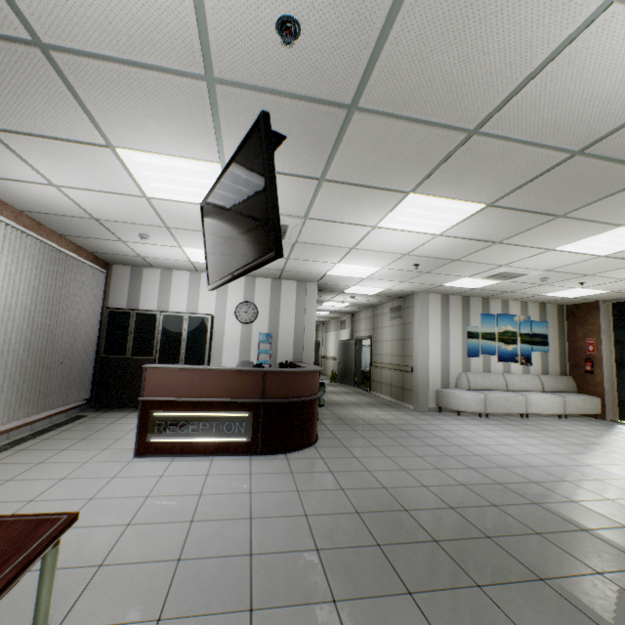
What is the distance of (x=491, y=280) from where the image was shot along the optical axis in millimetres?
7008

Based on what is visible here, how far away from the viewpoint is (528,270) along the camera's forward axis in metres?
6.12

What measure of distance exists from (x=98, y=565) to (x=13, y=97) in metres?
3.43

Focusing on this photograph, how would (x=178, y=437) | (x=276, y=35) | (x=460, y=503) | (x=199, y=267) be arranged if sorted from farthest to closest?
(x=199, y=267) → (x=178, y=437) → (x=460, y=503) → (x=276, y=35)

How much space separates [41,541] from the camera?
59.5 inches

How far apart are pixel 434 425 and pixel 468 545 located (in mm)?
4588

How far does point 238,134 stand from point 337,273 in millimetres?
4809

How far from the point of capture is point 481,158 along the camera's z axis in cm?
280

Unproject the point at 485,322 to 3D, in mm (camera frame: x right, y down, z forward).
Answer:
(5092, 301, 9180)

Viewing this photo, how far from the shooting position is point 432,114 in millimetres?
2318

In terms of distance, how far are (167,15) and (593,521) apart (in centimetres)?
522

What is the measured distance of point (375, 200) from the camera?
3672mm

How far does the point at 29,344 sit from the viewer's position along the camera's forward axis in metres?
4.75

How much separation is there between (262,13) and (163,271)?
22.5 feet

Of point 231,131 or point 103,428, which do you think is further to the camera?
point 103,428

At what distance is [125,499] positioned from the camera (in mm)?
3010

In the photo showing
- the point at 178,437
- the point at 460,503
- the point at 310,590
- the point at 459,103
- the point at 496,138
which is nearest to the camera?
the point at 310,590

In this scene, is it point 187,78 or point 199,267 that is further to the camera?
point 199,267

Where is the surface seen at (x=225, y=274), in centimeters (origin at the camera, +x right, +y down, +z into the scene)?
(-73, -32, 262)

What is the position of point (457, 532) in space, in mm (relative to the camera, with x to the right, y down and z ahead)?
(1263, 1917, 2721)

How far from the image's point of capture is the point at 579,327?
9359mm

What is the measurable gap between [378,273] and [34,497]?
639cm
